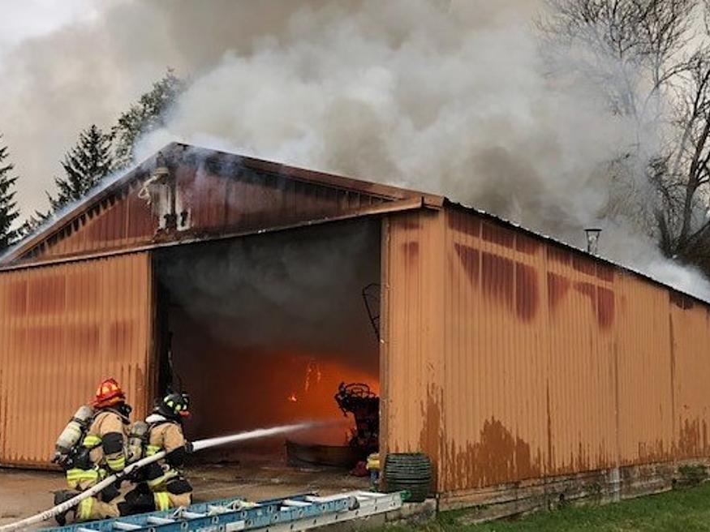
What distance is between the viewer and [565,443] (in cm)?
1238

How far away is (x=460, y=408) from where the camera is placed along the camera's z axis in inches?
405

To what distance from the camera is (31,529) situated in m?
8.34

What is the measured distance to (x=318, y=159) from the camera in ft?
51.8

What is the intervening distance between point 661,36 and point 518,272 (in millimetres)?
17760

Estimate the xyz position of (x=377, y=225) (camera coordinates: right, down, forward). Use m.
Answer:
(0.31, -0.55, 12.43)

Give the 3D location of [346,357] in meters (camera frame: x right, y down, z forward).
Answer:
(-0.16, 1.63, 16.10)

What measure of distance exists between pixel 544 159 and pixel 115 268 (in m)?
8.96

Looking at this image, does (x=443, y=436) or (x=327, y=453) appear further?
(x=327, y=453)

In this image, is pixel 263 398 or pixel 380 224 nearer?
pixel 380 224

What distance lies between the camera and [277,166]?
11971 mm

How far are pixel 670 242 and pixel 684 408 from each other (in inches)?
450

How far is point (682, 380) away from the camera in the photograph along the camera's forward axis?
16.6 m

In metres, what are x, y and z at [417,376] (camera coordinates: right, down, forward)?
(0.70, 1.23, 10.06)

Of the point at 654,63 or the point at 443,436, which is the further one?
the point at 654,63

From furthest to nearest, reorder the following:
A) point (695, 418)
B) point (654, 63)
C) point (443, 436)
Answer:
point (654, 63) → point (695, 418) → point (443, 436)

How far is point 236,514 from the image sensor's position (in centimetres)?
769

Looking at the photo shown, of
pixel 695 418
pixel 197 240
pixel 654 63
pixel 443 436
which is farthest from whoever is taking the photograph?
pixel 654 63

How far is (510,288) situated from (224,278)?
18.7 ft

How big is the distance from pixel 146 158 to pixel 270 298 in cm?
315

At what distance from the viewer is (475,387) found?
10.6 metres

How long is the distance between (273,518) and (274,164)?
537 cm

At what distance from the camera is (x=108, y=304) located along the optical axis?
14.0 metres
